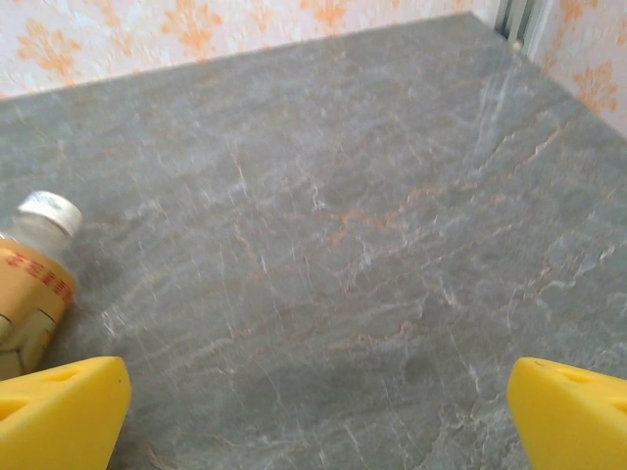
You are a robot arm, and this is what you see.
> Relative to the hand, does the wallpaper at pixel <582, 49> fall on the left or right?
Should be right.
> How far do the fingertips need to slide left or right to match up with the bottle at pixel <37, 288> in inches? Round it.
Something like 5in left.
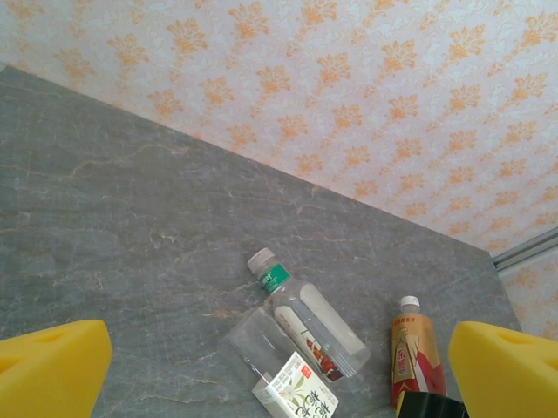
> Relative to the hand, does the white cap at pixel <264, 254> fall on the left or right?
Should be left.
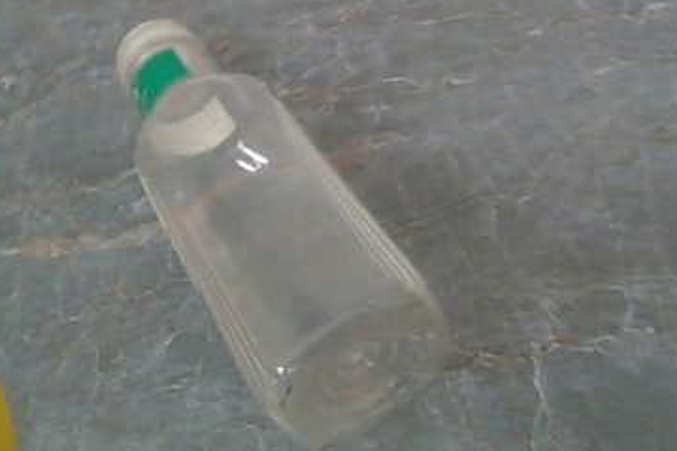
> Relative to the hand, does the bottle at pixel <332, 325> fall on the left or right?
Should be left.
